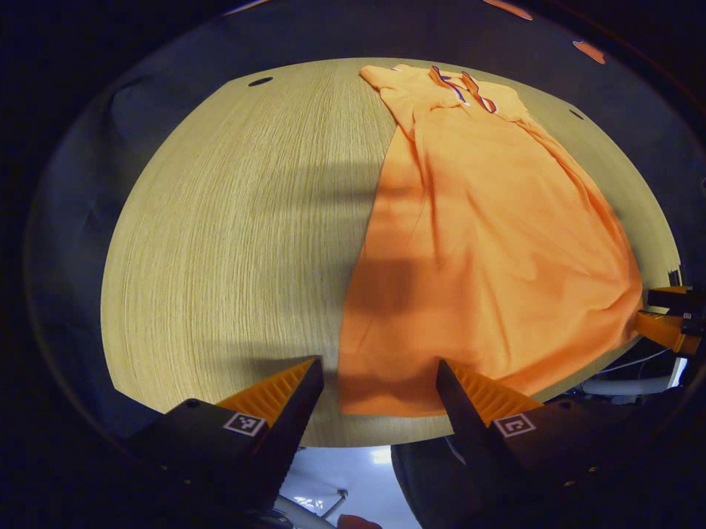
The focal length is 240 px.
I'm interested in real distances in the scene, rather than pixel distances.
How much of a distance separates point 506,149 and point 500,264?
17.1cm

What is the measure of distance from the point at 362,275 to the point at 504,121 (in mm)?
325

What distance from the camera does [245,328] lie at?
150mm

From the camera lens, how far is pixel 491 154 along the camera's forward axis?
0.19 m

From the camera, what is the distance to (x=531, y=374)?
0.379ft

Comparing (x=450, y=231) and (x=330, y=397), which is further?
(x=450, y=231)

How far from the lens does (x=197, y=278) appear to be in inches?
6.48

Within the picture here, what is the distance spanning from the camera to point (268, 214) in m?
0.18

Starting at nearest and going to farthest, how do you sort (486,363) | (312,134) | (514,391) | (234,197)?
(514,391)
(486,363)
(234,197)
(312,134)

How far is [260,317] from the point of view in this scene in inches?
6.01

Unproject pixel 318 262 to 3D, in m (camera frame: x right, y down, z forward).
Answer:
(-0.025, -0.002, 0.165)

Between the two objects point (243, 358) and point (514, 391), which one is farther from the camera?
point (243, 358)

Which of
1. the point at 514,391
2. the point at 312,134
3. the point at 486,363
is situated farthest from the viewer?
the point at 312,134

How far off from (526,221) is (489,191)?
0.05m

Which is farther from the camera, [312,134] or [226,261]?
[312,134]

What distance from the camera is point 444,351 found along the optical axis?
0.13 m

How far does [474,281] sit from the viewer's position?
145 mm

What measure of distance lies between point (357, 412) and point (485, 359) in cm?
9.4

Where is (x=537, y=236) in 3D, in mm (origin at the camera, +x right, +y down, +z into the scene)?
(156, -29, 155)

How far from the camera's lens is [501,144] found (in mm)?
199

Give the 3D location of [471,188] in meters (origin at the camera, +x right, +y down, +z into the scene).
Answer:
(0.099, -0.075, 0.174)

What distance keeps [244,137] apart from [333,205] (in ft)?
0.60

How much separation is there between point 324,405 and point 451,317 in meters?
0.11
